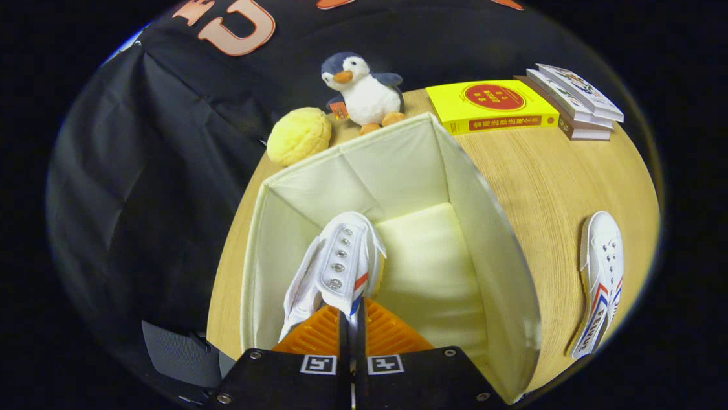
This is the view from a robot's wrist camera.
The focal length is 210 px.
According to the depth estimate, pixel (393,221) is 289 millimetres from the camera.
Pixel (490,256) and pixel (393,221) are 159 millimetres apart.
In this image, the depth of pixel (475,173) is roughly 124 millimetres.
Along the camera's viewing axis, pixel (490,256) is 144 millimetres out.
